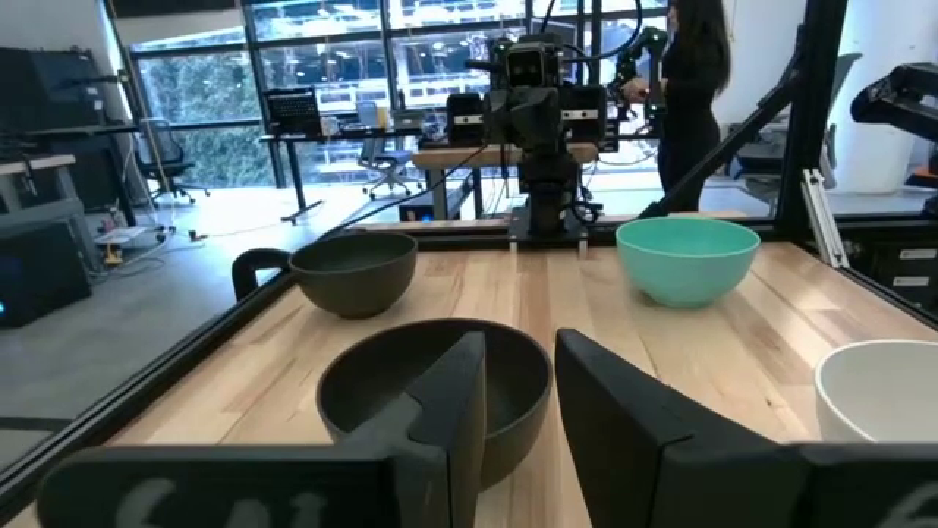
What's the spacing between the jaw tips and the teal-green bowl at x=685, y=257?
42.4 cm
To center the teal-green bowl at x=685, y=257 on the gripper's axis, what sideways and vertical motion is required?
right by 20.3 cm, down by 9.7 cm
